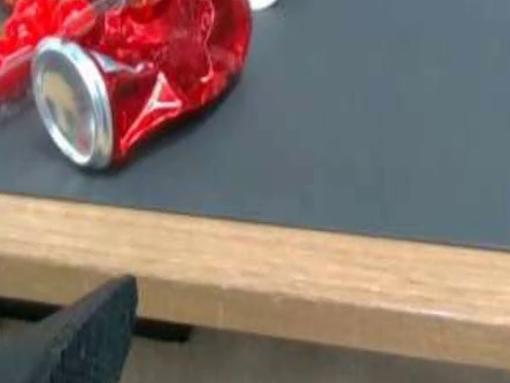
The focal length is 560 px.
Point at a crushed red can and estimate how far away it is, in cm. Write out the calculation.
Pixel: (162, 56)
Opposite edges: (44, 122), (249, 10)
Apparent size = √((249 − 44)² + (122 − 10)²) = 234 px
Real size ≈ 12.7 cm
Depth = focal length × real size ÷ apparent size = 560 × 12.7 ÷ 234 = 30.4 cm
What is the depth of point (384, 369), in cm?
117.7
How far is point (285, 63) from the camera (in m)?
0.369
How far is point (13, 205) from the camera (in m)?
0.275
